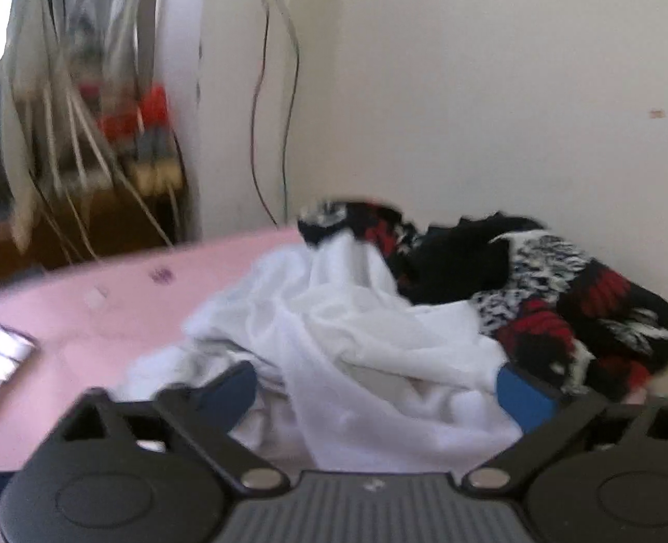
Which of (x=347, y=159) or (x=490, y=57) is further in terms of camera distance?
(x=347, y=159)

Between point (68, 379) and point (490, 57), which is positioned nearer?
point (68, 379)

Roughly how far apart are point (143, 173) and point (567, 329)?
587 mm

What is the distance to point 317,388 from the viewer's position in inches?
6.44

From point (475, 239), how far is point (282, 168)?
474mm

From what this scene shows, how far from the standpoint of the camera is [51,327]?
27.9cm

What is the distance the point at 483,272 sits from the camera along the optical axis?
21.3 cm

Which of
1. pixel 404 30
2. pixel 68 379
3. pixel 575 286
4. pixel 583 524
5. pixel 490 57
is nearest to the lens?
pixel 583 524

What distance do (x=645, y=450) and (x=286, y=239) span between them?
1.441 feet

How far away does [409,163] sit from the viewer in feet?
1.366

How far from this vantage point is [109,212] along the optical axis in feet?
1.804

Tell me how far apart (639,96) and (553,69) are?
7.9cm

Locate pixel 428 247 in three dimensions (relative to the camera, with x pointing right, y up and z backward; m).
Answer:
(0.056, 0.015, -0.226)

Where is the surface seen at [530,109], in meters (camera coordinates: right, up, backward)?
(0.167, 0.142, -0.283)

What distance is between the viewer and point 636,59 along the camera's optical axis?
191mm

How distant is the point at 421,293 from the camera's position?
219 millimetres

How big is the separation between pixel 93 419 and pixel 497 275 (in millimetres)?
207

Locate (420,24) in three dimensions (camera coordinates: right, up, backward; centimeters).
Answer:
(8.6, 26.6, -34.8)

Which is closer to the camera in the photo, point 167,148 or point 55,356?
point 55,356

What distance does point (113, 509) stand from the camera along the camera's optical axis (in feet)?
0.152

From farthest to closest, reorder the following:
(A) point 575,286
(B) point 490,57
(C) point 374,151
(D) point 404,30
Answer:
(C) point 374,151 → (D) point 404,30 → (B) point 490,57 → (A) point 575,286

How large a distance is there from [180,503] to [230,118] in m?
0.608

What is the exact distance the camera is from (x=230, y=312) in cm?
20.6
